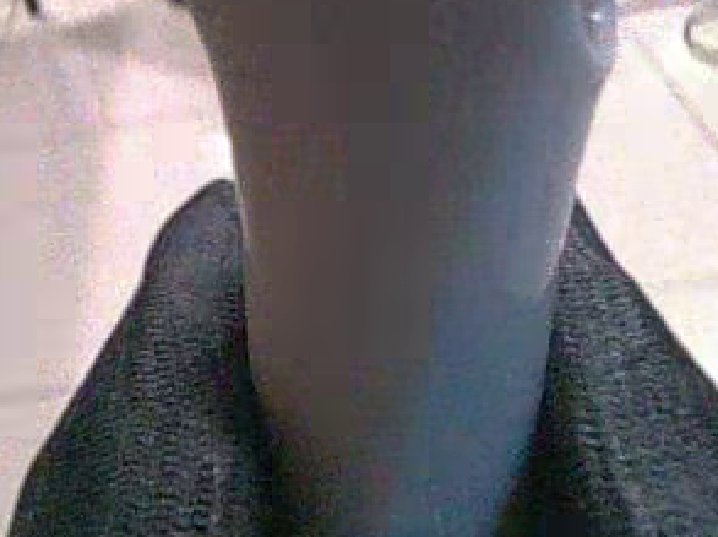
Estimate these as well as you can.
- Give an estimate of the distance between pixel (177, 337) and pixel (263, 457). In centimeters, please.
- 1.0 centimeters.
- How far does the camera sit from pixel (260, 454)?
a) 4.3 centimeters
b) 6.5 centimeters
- b
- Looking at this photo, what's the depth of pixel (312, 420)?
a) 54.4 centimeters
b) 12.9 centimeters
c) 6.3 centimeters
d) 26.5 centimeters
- c
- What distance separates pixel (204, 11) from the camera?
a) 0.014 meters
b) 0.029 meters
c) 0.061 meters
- c
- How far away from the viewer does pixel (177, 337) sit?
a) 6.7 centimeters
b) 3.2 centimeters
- a
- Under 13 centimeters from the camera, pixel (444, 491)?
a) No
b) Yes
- b
